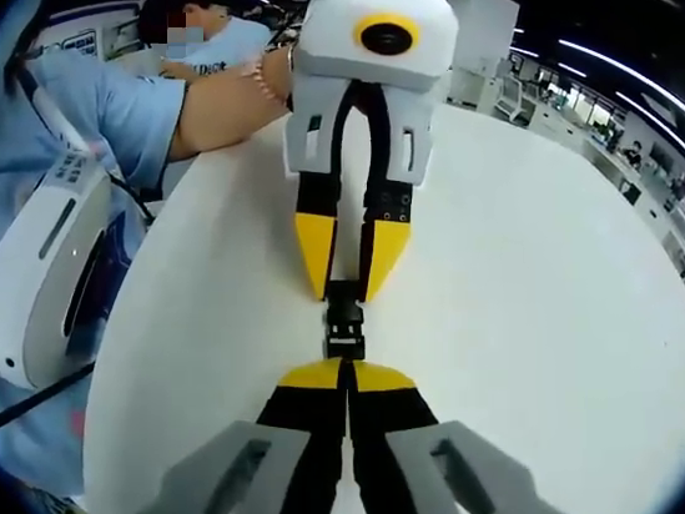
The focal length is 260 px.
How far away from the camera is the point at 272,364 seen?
0.14 meters

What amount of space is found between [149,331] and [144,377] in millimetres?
32

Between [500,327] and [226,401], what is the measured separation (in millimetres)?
184

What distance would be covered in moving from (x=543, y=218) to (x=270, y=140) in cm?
37.5

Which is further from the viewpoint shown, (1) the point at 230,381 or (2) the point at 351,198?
(2) the point at 351,198

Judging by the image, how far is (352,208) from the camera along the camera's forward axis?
0.760 ft

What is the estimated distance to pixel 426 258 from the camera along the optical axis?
0.654ft

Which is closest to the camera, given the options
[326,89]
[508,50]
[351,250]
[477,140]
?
[326,89]

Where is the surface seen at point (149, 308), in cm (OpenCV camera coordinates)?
(-13.3, 3.7, 14.3)

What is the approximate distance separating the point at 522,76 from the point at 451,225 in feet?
17.94

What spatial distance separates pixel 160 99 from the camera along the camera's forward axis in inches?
7.87

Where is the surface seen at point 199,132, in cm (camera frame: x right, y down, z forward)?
(-16.3, -13.8, 24.1)

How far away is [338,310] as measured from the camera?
0.514 ft

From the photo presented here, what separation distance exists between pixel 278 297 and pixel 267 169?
0.530 feet

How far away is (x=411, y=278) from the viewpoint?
0.607 ft

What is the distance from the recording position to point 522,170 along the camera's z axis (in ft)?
1.19

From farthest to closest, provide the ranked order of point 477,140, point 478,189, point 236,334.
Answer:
point 477,140, point 478,189, point 236,334

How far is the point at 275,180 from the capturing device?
0.25 metres

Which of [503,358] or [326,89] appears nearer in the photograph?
[326,89]

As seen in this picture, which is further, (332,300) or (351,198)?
(351,198)

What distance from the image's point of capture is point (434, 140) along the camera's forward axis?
14.82 inches

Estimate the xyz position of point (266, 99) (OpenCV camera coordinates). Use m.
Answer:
(-0.076, -0.156, 0.220)

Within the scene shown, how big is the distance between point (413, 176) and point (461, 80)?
4487mm
